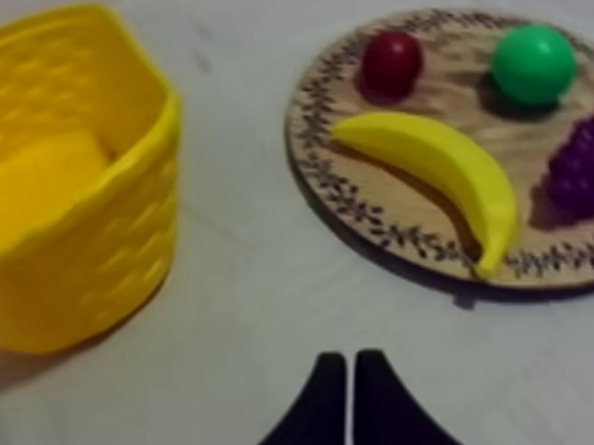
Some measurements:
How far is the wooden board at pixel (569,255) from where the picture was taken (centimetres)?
34.2
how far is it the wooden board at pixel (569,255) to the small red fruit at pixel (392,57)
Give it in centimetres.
20.0
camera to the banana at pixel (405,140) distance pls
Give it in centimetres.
37.5
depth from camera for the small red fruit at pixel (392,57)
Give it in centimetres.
42.1
